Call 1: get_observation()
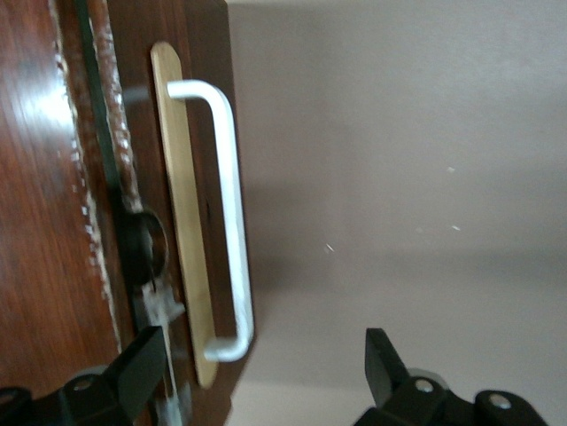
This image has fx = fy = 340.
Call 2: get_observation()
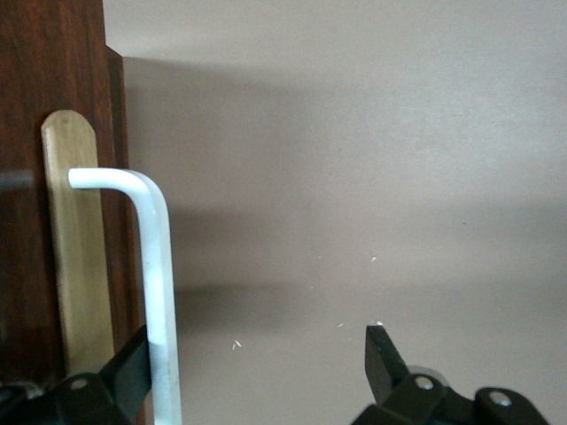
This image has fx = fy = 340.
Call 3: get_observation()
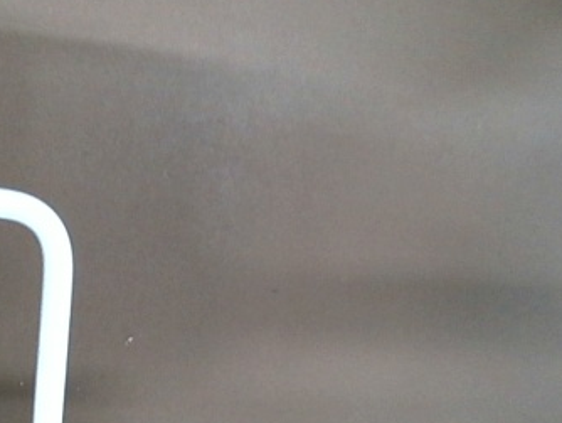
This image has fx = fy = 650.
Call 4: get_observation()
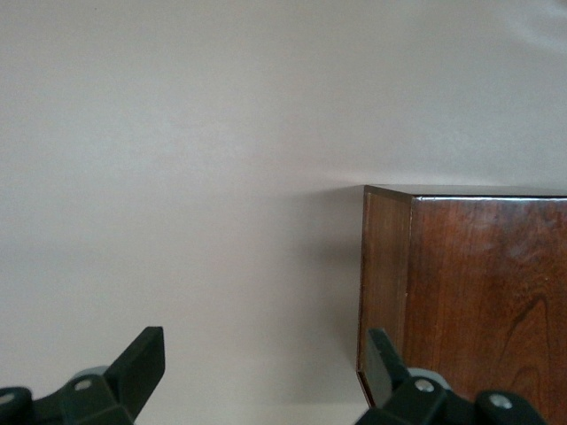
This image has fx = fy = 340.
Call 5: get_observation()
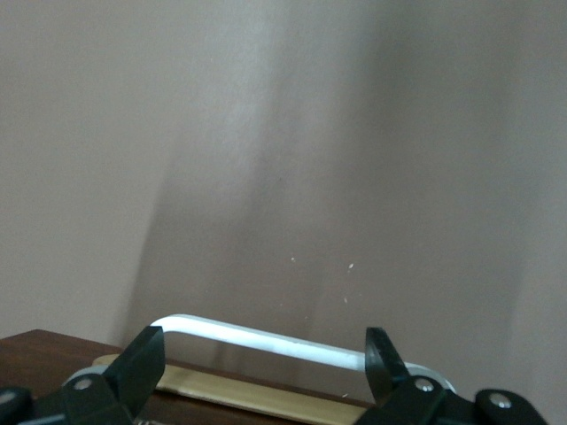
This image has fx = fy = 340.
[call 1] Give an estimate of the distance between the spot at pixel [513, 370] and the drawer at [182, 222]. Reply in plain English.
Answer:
They're about 354 millimetres apart.
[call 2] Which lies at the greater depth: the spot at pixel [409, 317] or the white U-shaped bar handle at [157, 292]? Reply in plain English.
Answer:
That would be the spot at pixel [409, 317].
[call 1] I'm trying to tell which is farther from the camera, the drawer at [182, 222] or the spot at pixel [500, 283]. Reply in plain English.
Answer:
The spot at pixel [500, 283], by depth.
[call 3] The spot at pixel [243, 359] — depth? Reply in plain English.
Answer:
The camera is 329 millimetres from the spot at pixel [243, 359].
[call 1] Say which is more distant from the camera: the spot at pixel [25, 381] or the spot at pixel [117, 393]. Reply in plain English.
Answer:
It's the spot at pixel [25, 381].
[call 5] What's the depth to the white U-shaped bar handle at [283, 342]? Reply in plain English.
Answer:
I'd say 196 millimetres.
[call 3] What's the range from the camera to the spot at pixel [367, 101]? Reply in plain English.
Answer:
346 millimetres from the camera.
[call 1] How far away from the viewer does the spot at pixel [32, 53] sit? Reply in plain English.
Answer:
Estimated at 130 millimetres.
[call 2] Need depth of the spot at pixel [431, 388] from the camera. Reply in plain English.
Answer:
About 102 millimetres.
